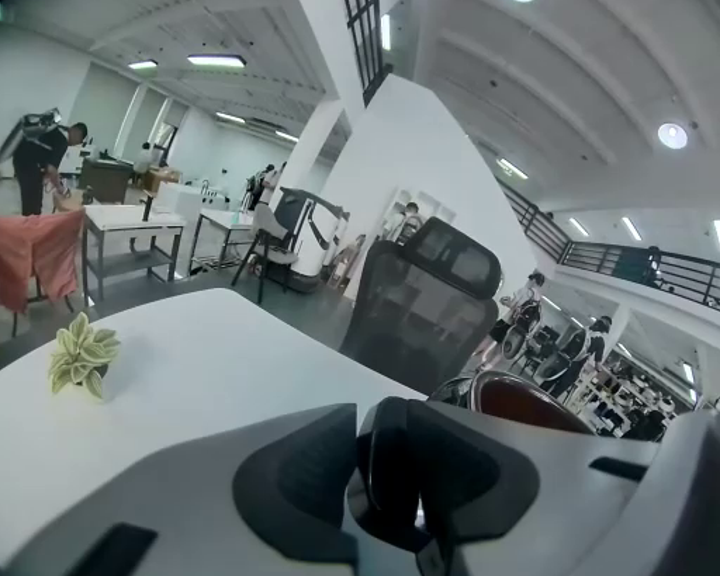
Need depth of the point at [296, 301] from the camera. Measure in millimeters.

about 2270 millimeters

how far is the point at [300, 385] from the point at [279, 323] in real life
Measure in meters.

about 0.167 meters

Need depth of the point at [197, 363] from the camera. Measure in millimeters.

about 275 millimeters

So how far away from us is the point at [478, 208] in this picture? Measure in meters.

about 3.114 meters

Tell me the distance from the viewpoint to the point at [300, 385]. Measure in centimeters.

about 34.0 centimeters

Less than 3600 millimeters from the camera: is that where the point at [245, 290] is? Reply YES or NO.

YES

